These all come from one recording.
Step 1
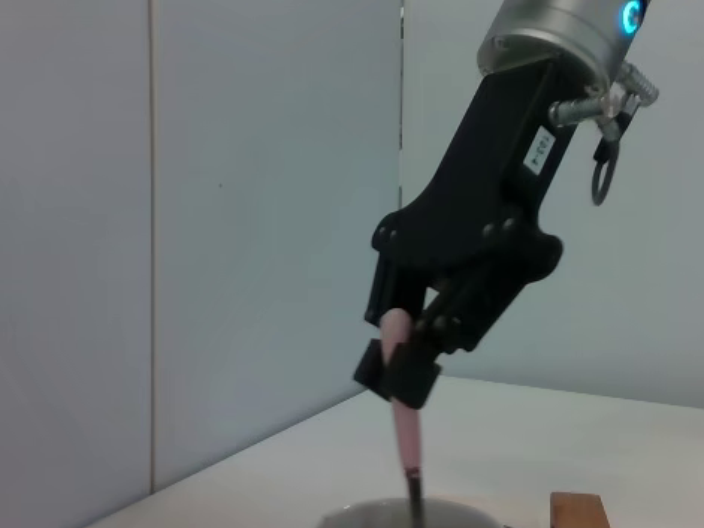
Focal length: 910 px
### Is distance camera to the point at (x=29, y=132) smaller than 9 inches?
no

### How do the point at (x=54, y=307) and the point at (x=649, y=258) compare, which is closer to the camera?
the point at (x=54, y=307)

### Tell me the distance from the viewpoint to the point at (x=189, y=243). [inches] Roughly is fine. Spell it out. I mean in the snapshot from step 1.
twenty-seven inches

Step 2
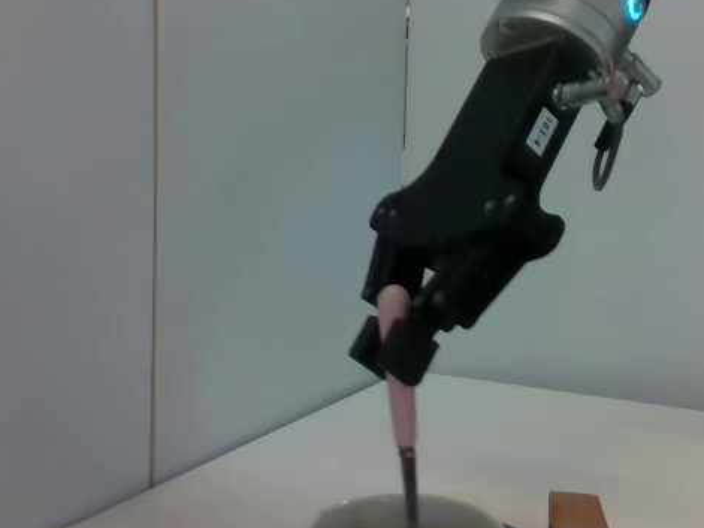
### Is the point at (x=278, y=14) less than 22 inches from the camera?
no

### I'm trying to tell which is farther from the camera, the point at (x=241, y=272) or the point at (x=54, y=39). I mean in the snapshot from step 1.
the point at (x=241, y=272)

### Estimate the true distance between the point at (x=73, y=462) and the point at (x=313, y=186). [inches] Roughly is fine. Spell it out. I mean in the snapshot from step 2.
fourteen inches

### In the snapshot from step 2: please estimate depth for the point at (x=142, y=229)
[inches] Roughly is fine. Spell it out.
twenty-five inches

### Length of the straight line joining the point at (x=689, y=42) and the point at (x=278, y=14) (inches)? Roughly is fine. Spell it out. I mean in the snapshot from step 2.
sixteen inches

